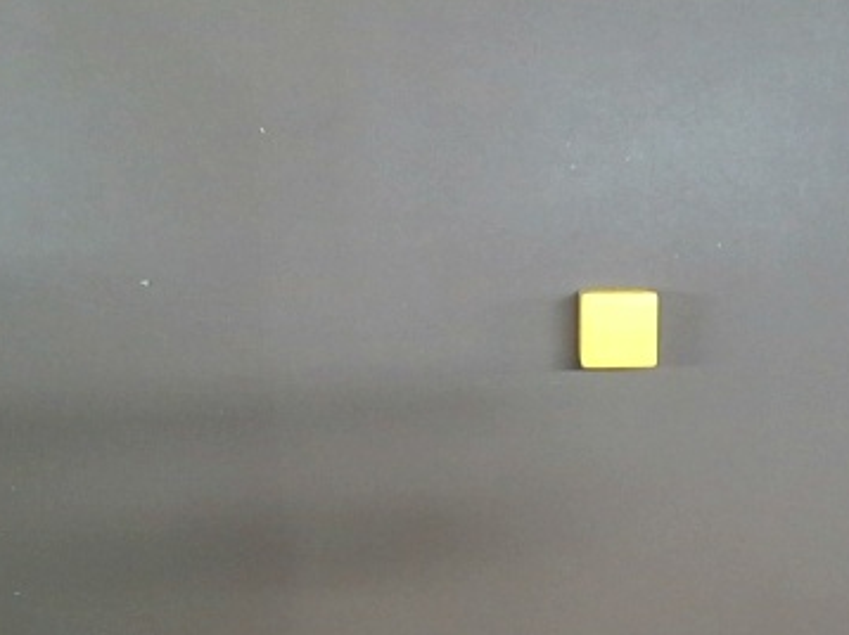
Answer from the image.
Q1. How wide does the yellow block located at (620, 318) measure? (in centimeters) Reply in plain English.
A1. The yellow block located at (620, 318) is roughly 5.4 cm across.

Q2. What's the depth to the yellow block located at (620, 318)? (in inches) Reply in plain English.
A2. The camera sees the yellow block located at (620, 318) at a depth of 25.0 in.

